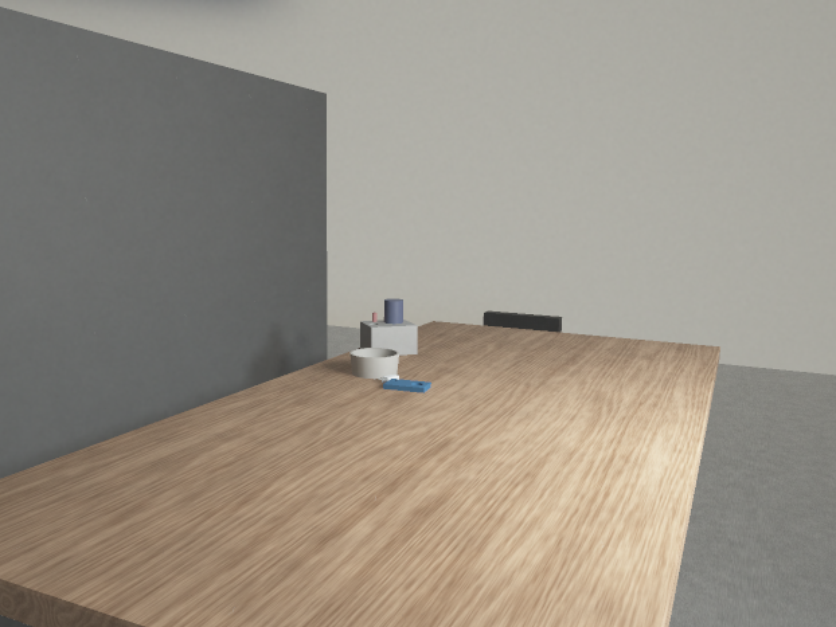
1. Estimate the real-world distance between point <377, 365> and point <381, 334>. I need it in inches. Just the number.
6.8
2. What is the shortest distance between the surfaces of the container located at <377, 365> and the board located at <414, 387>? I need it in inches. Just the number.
1.3
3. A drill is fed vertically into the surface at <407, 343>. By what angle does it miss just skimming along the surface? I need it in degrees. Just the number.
0
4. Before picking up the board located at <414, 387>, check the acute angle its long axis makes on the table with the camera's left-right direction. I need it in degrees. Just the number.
18
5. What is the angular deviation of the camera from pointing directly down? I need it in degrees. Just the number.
81
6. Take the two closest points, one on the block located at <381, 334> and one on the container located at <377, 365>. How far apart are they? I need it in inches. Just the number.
3.4
